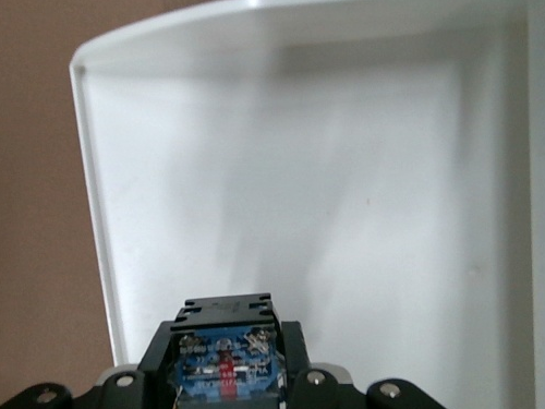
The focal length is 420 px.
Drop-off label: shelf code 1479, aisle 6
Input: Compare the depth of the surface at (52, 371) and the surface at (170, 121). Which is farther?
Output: Farther: the surface at (52, 371)
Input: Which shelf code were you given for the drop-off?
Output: Shelf code 1479
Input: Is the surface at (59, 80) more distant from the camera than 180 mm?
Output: yes
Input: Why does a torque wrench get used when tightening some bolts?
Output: It lets you tighten a bolt to a set torque so it is neither too loose nor too tight.
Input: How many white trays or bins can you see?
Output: There is one white tray or bin.
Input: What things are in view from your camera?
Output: I can see an empty white tray or bin, a brown surface, and a black gripper with a blue circuit board.
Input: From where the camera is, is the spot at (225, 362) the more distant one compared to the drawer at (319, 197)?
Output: no
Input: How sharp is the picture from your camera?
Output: Slightly soft and grainy
